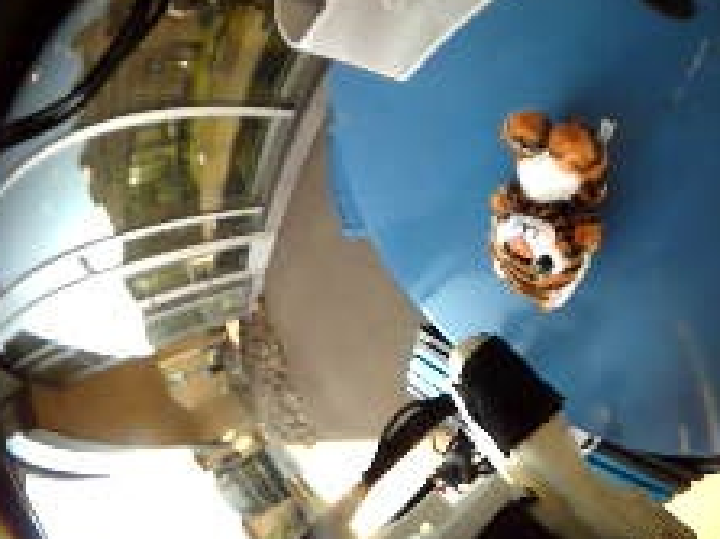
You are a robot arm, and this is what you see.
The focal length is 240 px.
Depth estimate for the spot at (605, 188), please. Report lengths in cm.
Roughly 14 centimetres
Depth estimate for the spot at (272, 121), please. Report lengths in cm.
Roughly 169 centimetres
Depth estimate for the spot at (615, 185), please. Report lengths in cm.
Roughly 14 centimetres
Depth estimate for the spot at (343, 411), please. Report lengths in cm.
Roughly 264 centimetres
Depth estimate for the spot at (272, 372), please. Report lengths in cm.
Roughly 442 centimetres
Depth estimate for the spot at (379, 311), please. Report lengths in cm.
Roughly 166 centimetres
